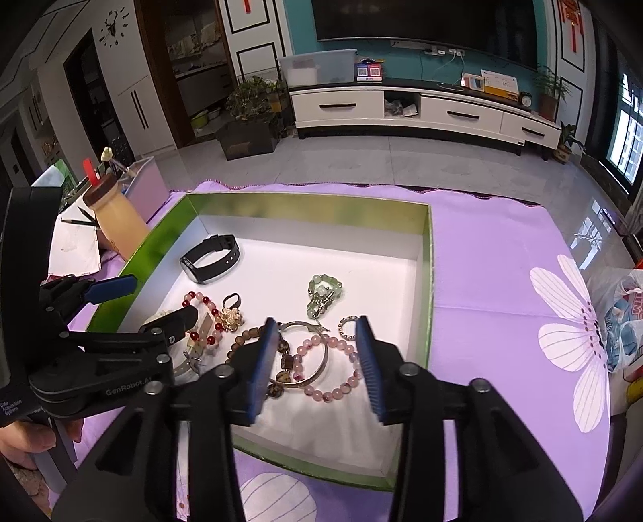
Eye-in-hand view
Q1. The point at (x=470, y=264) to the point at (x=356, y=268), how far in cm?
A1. It comes to 13.0 centimeters.

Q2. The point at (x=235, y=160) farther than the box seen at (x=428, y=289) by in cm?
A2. Estimated 142.7 centimeters.

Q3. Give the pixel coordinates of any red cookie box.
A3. I don't see any red cookie box in this image.

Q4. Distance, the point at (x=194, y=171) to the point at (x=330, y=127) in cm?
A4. The distance is about 105.8 centimeters.

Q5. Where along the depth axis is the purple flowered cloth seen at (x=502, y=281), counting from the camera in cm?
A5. Estimated at 21.3 centimeters.

